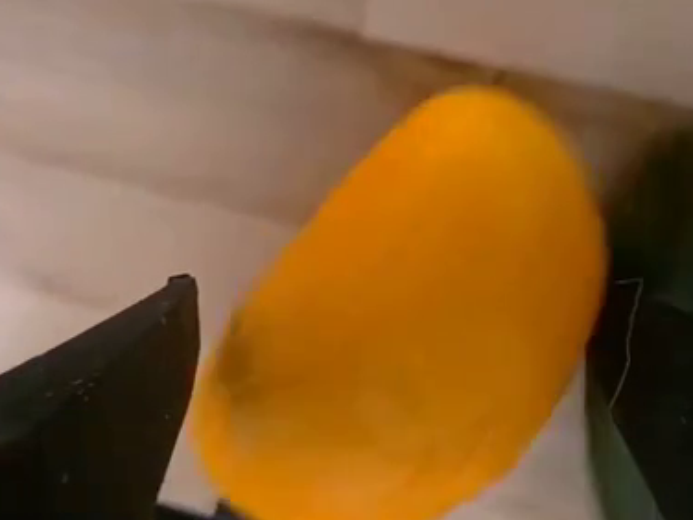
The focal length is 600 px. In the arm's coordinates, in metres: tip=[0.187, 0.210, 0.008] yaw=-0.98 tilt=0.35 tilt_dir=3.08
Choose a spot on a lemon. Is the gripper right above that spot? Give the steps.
Lemon: pixel (402, 316)
Where the gripper would land: (402, 302)
Error right in the image: about 0.001 m
Error up in the image: about 0.016 m, after correcting for the viewing angle (in raw pixels, the point is below the landing spot)
Image right, in the arm's axes = (cos(yaw), sin(yaw)) = (cos(-0.98), sin(-0.98)) = (0.557, -0.830)
Image up, in the arm's axes = (-sin(yaw), cos(yaw)) = (0.830, 0.557)
Move = error right * image right + error up * image up = 0.001 * (0.557, -0.830) + 0.016 * (0.830, 0.557) = (0.014, 0.008) m
Goal = tip + move = (0.187, 0.210) + (0.014, 0.008) = (0.201, 0.218) m
Length of the move = sqrt(0.014^2 + 0.008^2) = 0.016 m
Lined up (within 0.02 m)? 0.016 < 0.02, so yes
